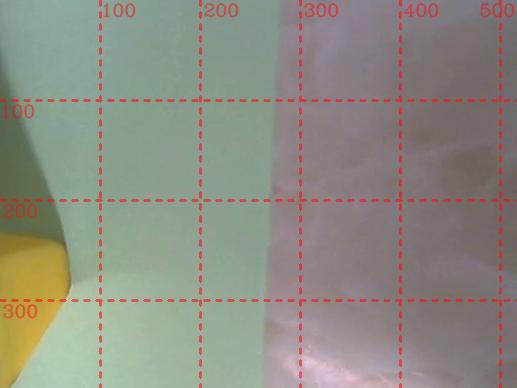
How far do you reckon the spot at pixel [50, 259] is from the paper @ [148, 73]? Approximately 5 centimeters.
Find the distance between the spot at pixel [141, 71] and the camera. Looks like 14 centimeters.
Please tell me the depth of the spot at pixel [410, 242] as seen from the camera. The depth is 10 centimeters.
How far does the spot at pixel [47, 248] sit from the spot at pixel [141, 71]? Looks like 5 centimeters.
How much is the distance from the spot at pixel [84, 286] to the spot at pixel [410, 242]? Roughly 10 centimeters.
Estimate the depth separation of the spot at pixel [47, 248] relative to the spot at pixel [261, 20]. Around 3 centimeters, I think.
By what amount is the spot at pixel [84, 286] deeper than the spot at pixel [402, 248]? Depth difference is 6 centimeters.
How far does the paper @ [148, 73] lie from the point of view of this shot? 14 centimeters from the camera.
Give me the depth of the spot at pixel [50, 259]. I'd estimate 14 centimeters.
